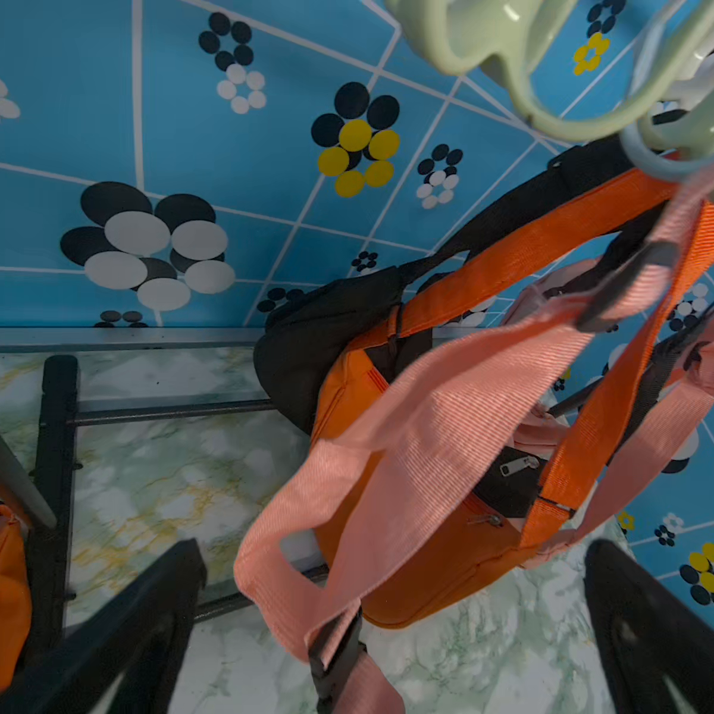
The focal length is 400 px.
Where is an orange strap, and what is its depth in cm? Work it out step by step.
Pixel: (602, 209)
Endpoints: (520, 228), (542, 269)
Size in pixels = √((542 − 520)² + (269 − 228)²) = 47 px
Physical size ≈ 2.8 cm
Distance = focal length × physical size ÷ size in pixels = 400 × 2.8 ÷ 47 = 23.8 cm
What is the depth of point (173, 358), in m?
0.482
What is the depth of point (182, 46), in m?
0.292
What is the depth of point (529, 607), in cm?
54.7
